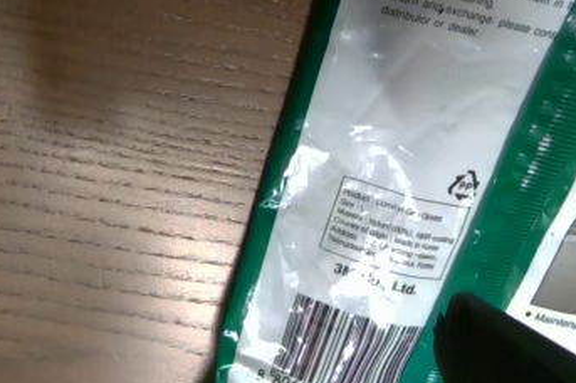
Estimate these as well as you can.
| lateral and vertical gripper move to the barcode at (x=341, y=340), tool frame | right by 3.8 cm; down by 4.7 cm |
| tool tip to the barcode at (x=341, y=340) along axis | 3.9 cm |
